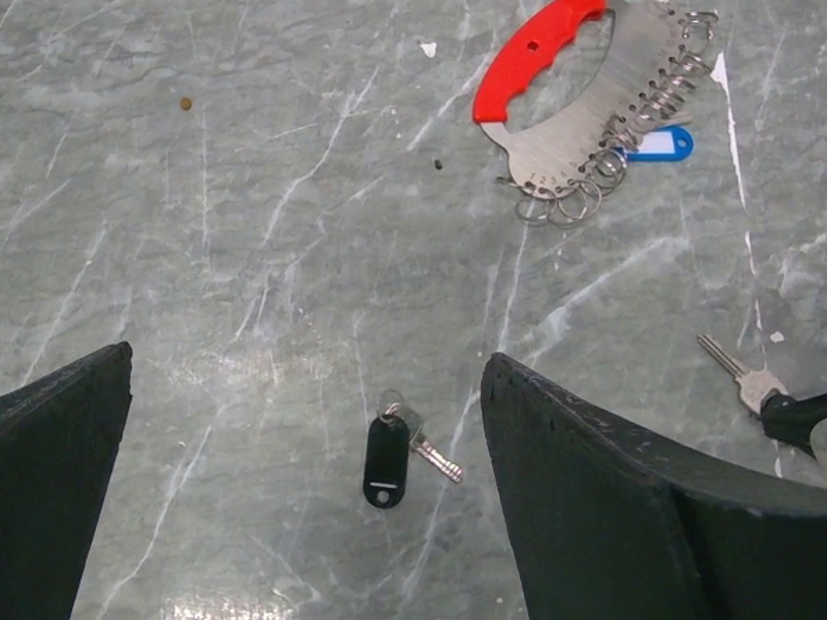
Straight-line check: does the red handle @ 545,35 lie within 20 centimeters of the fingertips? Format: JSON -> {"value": false}
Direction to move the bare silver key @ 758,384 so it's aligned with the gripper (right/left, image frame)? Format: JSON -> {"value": "left"}
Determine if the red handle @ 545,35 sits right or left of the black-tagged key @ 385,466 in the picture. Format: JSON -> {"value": "right"}
